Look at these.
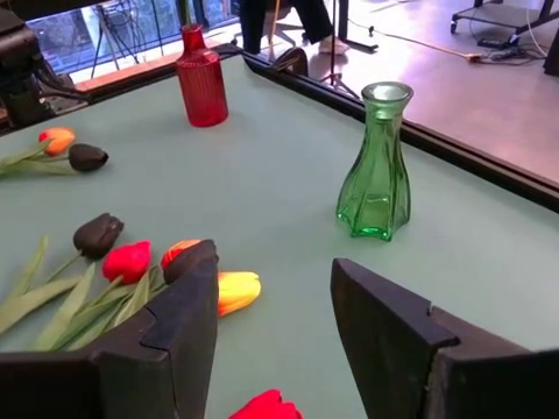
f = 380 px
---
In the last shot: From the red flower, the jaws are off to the right as seen in the photo.
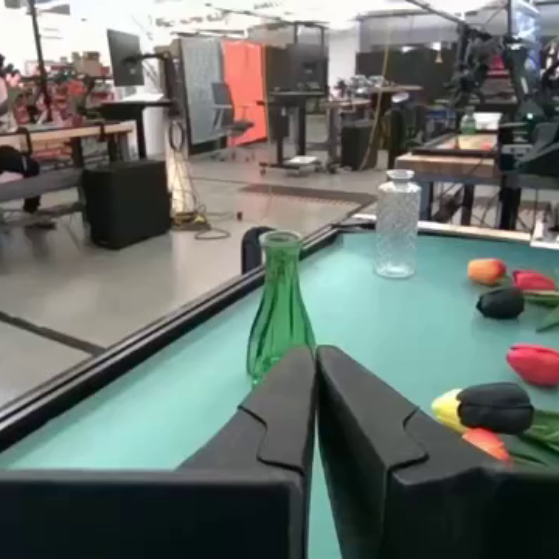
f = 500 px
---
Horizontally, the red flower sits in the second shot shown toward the right.
